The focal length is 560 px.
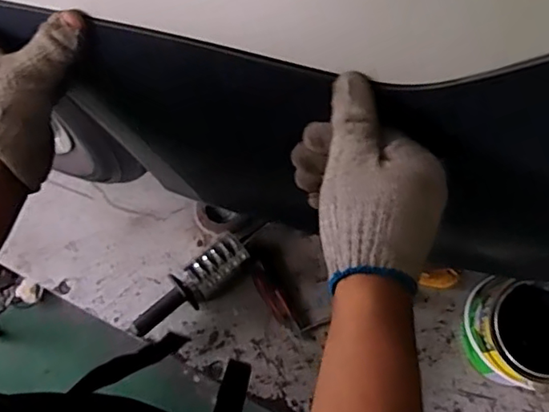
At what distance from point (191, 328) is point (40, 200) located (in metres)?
0.35

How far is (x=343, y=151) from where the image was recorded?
14.10 inches

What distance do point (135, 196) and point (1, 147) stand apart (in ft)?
2.01

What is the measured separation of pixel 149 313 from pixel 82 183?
27.4 centimetres

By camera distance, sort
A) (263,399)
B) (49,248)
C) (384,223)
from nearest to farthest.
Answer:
(384,223)
(263,399)
(49,248)

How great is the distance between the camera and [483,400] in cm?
88.4

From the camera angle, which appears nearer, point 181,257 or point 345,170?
point 345,170

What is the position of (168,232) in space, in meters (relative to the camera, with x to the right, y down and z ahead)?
(-0.184, 0.047, 0.991)

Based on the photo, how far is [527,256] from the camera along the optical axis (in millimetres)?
528

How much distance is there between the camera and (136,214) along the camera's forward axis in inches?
39.39

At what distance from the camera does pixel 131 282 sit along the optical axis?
3.169 ft

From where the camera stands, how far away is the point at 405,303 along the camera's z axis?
0.34 m

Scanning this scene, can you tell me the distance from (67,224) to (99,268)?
98 millimetres

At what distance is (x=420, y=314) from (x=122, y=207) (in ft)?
1.81

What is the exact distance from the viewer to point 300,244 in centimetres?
98.0

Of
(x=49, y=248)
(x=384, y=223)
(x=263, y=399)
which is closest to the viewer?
(x=384, y=223)

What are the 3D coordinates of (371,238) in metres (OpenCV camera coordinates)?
(0.059, 0.020, 0.337)

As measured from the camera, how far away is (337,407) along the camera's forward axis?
345 mm

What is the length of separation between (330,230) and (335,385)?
97 mm

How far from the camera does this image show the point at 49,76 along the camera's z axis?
409mm

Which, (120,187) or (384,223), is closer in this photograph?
(384,223)

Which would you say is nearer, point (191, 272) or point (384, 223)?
point (384, 223)

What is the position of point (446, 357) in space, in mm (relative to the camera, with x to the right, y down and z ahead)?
(284, 251, 906)
